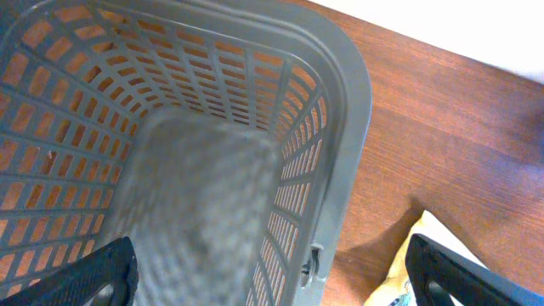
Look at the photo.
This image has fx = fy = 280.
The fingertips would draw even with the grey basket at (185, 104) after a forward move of 13.2 inches.
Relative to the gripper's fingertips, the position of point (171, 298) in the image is lower.
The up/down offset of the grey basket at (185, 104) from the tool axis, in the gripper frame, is 1.8 inches down.
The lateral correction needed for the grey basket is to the left.
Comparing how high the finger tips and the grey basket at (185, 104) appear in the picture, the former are lower.
